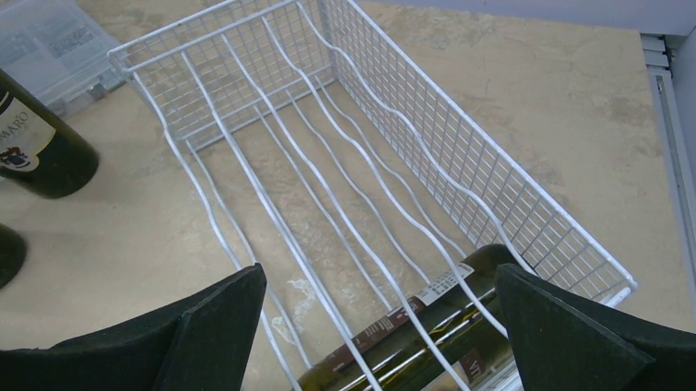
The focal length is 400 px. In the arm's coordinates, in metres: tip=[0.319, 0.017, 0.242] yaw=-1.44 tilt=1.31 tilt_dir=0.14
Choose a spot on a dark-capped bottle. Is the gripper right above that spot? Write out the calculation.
Dark-capped bottle: at (5, 241)
Going straight down, the gripper lands at: (389, 344)
Offset right in the picture ≈ -0.364 m
Offset up in the picture ≈ 0.106 m
Picture right, in the arm's axes = (cos(yaw), sin(yaw)) = (cos(-1.44), sin(-1.44)) = (0.130, -0.991)
Picture up, in the arm's axes = (-sin(yaw), cos(yaw)) = (0.991, 0.130)
Move = offset right × picture right + offset up × picture up = -0.364 × (0.130, -0.991) + 0.106 × (0.991, 0.130) = (0.058, 0.375) m
Target = tip + move = (0.319, 0.017) + (0.058, 0.375) = (0.377, 0.392) m
Length of the move = √(0.058² + 0.375²) = 0.379 m
Lined up (within 0.02 m)? 0.379 ≥ 0.02, so no
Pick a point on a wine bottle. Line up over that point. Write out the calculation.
Wine bottle: at (41, 155)
Going straight down, the gripper lands at: (389, 344)
Offset right in the picture ≈ -0.334 m
Offset up in the picture ≈ 0.177 m
Picture right, in the arm's axes = (cos(yaw), sin(yaw)) = (cos(-1.44), sin(-1.44)) = (0.130, -0.991)
Picture up, in the arm's axes = (-sin(yaw), cos(yaw)) = (0.991, 0.130)
Move = offset right × picture right + offset up × picture up = -0.334 × (0.130, -0.991) + 0.177 × (0.991, 0.130) = (0.132, 0.354) m
Target = tip + move = (0.319, 0.017) + (0.132, 0.354) = (0.451, 0.371) m
Length of the move = √(0.132² + 0.354²) = 0.378 m
Lined up before moving (within 0.02 m)? 0.378 ≥ 0.02, so no
